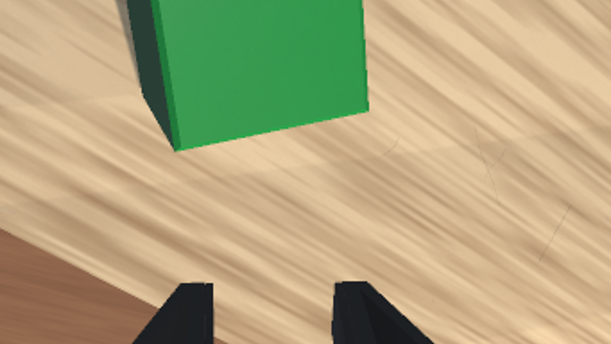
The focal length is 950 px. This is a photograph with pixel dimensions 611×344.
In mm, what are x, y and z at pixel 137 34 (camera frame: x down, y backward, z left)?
(-30, -206, 36)

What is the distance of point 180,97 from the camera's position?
0.18 meters

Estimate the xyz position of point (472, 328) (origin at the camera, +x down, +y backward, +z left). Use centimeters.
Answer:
(4.6, -27.9, -4.8)

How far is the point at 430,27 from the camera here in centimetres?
23.9

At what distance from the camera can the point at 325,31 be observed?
18.6 cm

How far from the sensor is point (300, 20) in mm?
184

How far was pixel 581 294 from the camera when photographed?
0.942ft

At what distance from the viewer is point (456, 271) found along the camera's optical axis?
0.884 ft

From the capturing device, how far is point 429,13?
23.8 centimetres

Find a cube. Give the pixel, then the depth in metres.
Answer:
[244, 15], 0.180 metres

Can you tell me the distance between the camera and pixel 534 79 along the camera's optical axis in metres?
0.25
